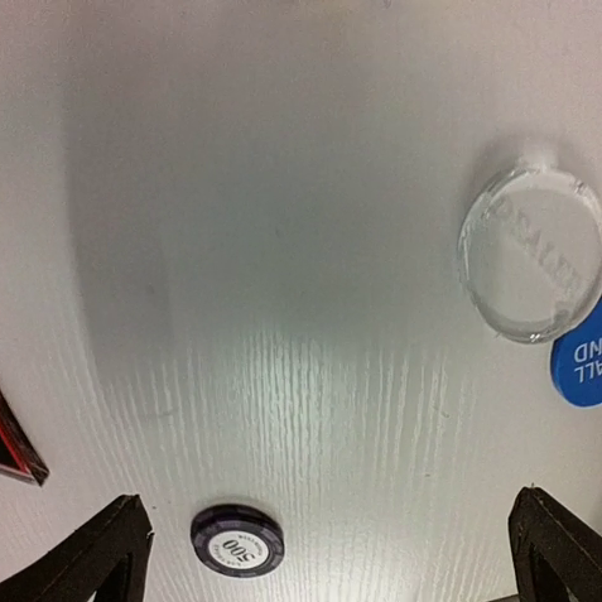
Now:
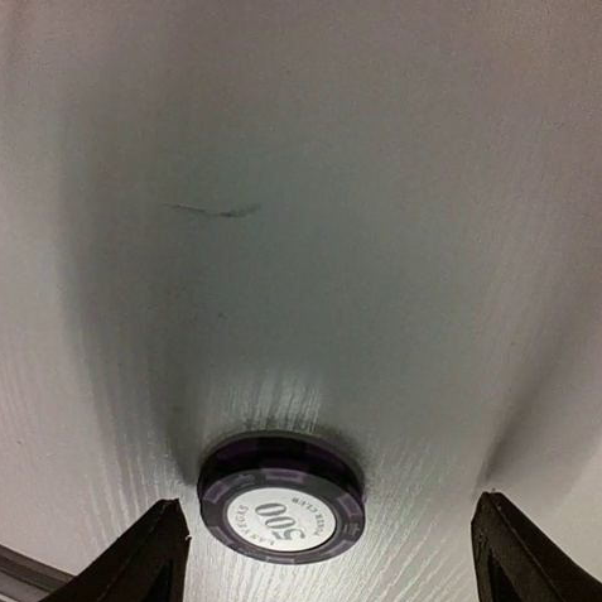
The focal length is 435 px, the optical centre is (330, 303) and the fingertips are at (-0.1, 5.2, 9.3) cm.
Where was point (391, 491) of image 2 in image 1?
[291, 522]
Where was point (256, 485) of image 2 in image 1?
[218, 532]
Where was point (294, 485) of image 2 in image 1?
[237, 528]
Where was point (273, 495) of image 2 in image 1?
[228, 536]
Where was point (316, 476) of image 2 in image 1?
[246, 522]
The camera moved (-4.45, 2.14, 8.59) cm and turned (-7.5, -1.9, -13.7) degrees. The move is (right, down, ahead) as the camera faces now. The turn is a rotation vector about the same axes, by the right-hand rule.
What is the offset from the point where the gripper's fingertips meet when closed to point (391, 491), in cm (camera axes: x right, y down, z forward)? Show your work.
In image 1: (291, 522)
Lens distortion: too large to triangulate
Depth by eye ≈ 9.7 cm
Right of the camera ≈ 1.5 cm
Down from the camera ≈ 4.5 cm
Offset = (right, down, depth) - fingertips = (1.5, 4.5, 9.7) - (-0.1, 5.2, 9.3) = (1.6, -0.7, 0.4) cm
Between the fingers? maybe
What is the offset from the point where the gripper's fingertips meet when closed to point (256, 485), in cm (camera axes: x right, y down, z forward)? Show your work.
In image 1: (218, 532)
Lens distortion: too large to triangulate
Depth by eye ≈ 8.9 cm
Right of the camera ≈ -1.6 cm
Down from the camera ≈ 4.0 cm
Offset = (right, down, depth) - fingertips = (-1.6, 4.0, 8.9) - (-0.1, 5.2, 9.3) = (-1.5, -1.2, -0.4) cm
Between the fingers? maybe
